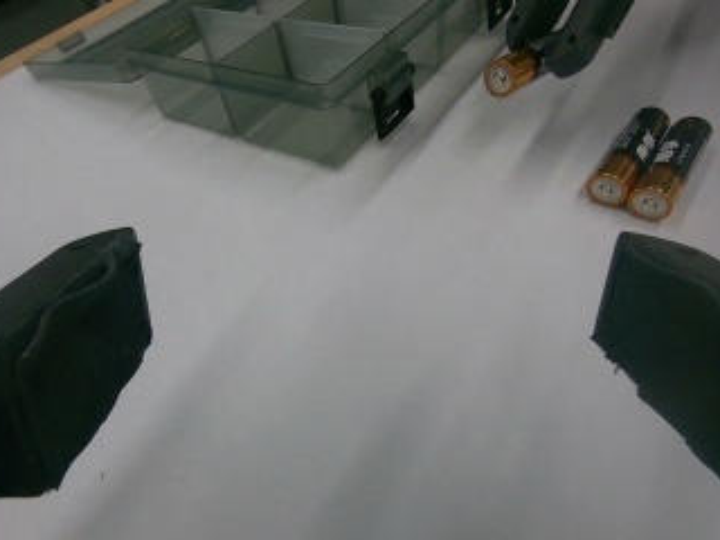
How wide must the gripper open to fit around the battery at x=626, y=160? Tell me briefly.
Around 1.5 centimeters, I'd say.
